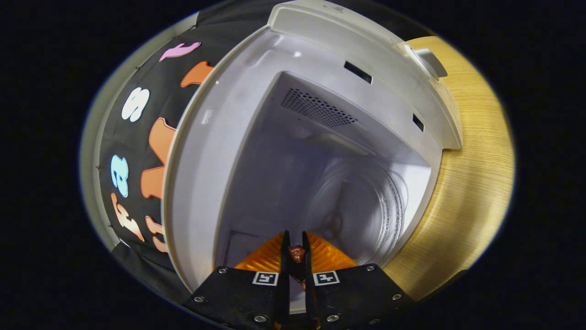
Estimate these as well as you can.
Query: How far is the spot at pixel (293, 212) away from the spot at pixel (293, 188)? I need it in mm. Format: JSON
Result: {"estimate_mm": 59}
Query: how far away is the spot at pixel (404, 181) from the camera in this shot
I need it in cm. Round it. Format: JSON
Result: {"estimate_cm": 14}
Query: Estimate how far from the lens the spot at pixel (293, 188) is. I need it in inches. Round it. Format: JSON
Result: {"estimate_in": 11}
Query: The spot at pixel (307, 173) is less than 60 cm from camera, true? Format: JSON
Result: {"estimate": true}
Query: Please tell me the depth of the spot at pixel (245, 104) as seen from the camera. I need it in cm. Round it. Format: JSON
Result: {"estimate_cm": 6}
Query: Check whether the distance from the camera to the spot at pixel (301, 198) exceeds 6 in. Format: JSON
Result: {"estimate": true}
